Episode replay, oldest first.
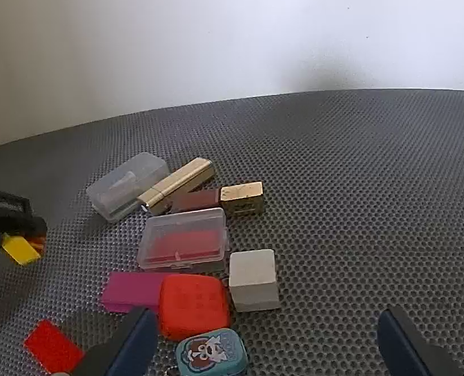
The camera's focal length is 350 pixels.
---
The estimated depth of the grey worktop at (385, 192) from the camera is 30.6 centimeters.
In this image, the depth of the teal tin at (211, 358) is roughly 18.7 centimeters.
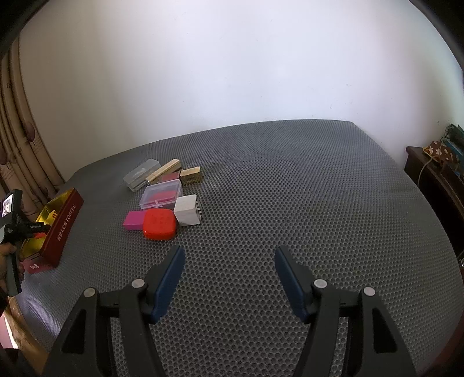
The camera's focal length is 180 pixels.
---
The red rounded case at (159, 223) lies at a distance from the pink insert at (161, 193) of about 7.2 centimeters.
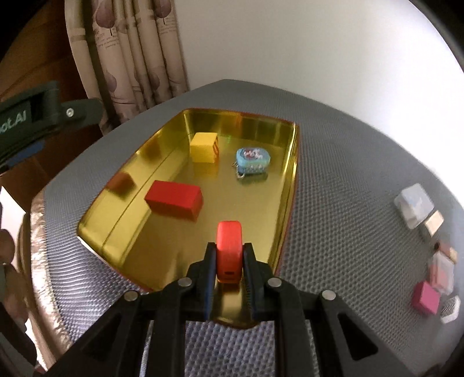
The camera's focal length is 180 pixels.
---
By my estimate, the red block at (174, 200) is 19.3 centimeters from the camera.
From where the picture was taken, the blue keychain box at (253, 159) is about 22.0 centimeters away.
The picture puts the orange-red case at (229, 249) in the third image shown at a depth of 10.8 centimeters.
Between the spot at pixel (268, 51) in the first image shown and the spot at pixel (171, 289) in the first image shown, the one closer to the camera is the spot at pixel (171, 289) in the first image shown.
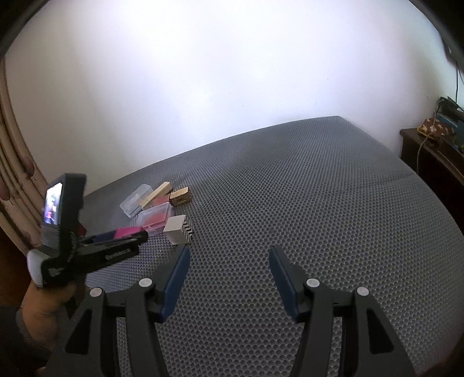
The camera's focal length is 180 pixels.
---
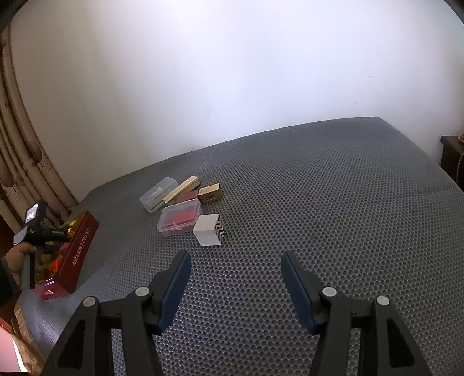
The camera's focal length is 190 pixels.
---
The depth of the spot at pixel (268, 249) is 22.2 centimeters.
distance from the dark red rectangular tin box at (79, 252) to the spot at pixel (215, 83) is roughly 56.2 centimeters
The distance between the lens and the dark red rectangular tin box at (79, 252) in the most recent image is 33.3 centimeters.
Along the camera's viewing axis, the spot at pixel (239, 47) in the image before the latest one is 36.3 centimeters out.
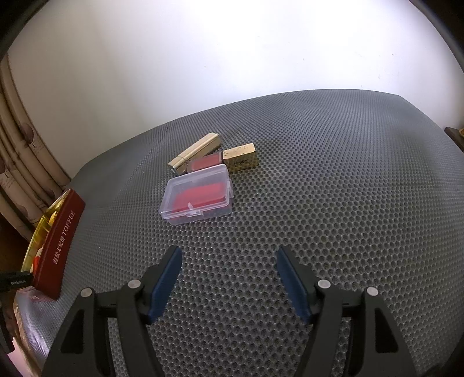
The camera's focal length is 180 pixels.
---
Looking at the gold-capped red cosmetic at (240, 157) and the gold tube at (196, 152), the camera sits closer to the gold-capped red cosmetic.
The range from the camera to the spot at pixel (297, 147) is 20.2 centimeters.
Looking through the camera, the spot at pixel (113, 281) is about 15.2 centimeters away.
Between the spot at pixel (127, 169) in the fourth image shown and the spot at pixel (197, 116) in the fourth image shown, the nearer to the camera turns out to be the spot at pixel (197, 116) in the fourth image shown.
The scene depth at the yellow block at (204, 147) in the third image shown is 23.4 centimeters.
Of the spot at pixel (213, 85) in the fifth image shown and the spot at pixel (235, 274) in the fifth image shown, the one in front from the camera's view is the spot at pixel (235, 274) in the fifth image shown.
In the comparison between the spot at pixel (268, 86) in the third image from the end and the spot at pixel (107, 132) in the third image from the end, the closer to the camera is the spot at pixel (268, 86) in the third image from the end.
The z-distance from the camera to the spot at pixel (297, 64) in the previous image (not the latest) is 40.9 centimeters.
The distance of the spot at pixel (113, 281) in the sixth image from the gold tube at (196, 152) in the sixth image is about 19.3 centimeters.
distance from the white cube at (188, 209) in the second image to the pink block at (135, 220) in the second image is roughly 10.2 centimeters
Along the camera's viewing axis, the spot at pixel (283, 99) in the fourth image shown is 45.2 centimeters out.
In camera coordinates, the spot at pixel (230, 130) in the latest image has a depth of 28.3 centimeters.
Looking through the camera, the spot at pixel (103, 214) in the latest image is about 24.9 centimeters away.
